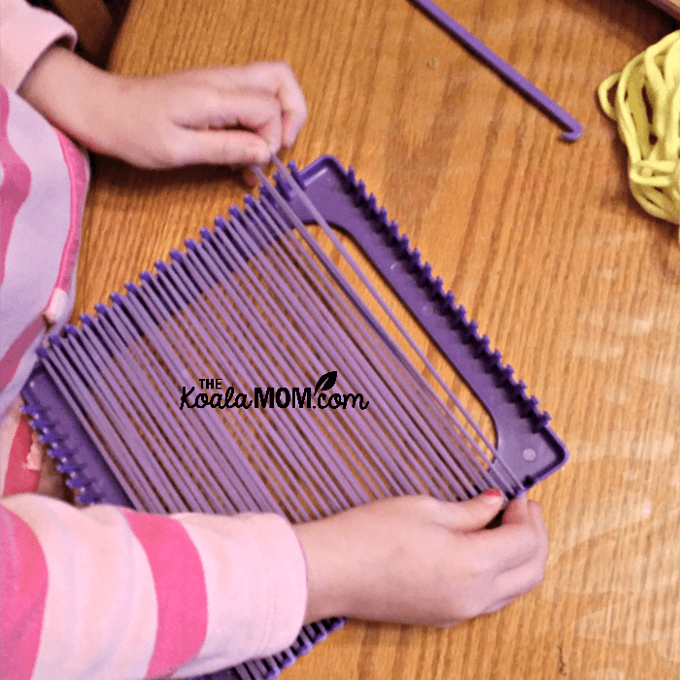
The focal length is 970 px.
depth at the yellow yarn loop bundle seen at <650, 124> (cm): 50.6
